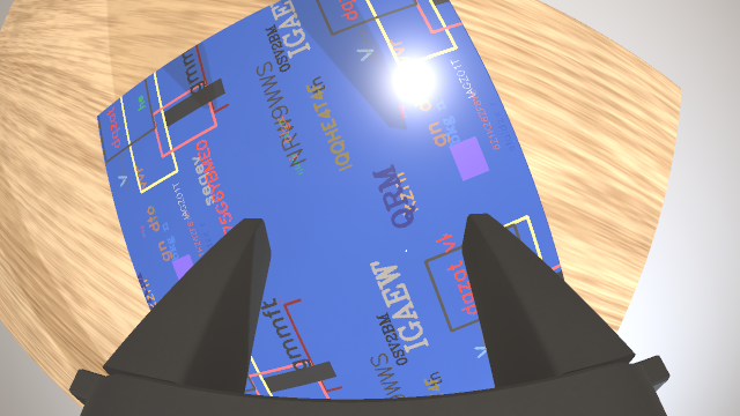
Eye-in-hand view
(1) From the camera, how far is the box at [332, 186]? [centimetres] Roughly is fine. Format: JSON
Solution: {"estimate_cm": 12}
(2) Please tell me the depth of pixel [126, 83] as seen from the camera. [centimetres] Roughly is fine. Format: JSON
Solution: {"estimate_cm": 21}
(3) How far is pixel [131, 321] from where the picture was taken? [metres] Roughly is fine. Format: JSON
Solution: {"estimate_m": 0.22}
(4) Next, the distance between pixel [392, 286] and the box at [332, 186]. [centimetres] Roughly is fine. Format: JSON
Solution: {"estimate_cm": 4}
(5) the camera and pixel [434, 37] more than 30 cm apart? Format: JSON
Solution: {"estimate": false}
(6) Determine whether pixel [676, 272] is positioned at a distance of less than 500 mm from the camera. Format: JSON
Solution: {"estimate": false}
